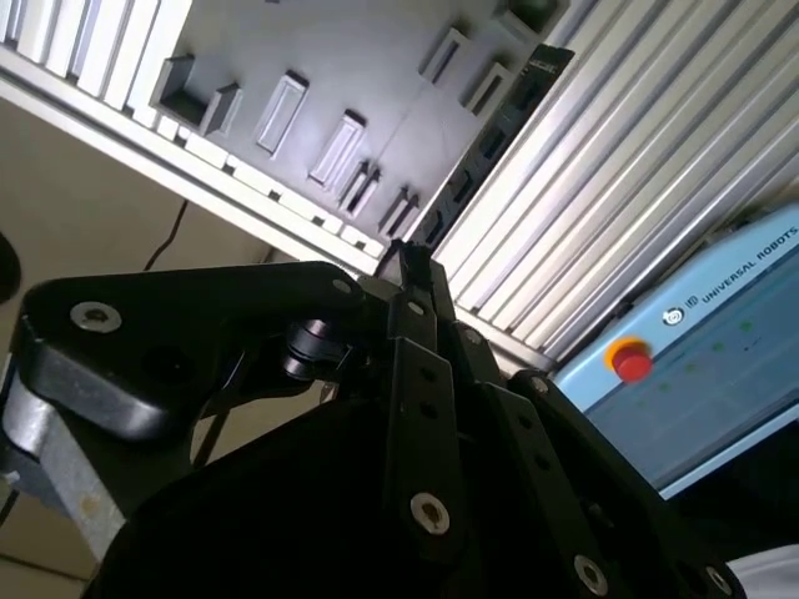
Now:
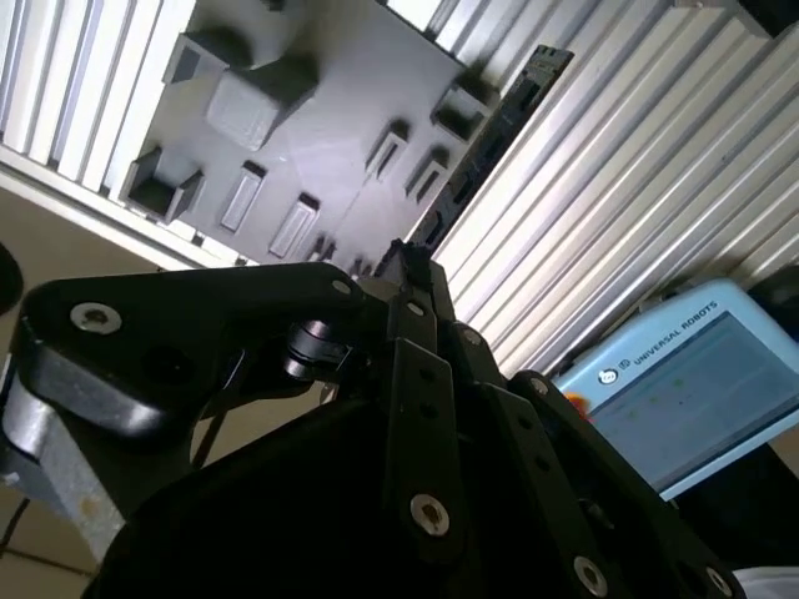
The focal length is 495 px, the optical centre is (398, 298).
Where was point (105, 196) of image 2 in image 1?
[129, 116]
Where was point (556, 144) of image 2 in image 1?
[625, 52]
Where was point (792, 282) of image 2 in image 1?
out of view
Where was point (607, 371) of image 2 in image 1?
[672, 310]
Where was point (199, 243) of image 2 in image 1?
[230, 172]
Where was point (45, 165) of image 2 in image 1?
[64, 78]
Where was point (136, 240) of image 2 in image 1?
[162, 167]
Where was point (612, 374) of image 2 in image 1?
[677, 314]
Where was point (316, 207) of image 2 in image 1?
[363, 124]
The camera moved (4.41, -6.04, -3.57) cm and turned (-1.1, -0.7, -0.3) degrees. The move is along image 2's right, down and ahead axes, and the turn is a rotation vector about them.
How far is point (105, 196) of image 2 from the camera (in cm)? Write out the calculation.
Same point in image 1: (129, 116)
Lens distortion: small
With the camera's turn undone = (129, 116) rotated by (1.1, 0.7, 0.3) degrees = (136, 105)
Parallax in y = 105 - 196 = -91 px
Pixels from centre = 105 - 298 = -193 px
Depth = (focal length · move down - pixels from centre · move ahead) / parallax = (495 · (-6.04) - (-193) · (-3.57)) / (-91) = (-2989.8 - 689.01) / (-91) = -3678.81 / (-91) = 40.4 cm
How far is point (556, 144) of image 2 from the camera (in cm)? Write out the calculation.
Same point in image 1: (625, 52)
Lens distortion: small
With the camera's turn undone = (625, 52) rotated by (1.1, 0.7, 0.3) degrees = (636, 40)
Parallax in y = 40 - 144 = -104 px
Pixels from centre = 40 - 298 = -258 px
Depth = (focal length · move down - pixels from centre · move ahead) / parallax = (495 · (-6.04) - (-258) · (-3.57)) / (-104) = (-2989.8 - 921.06) / (-104) = -3910.86 / (-104) = 37.6 cm
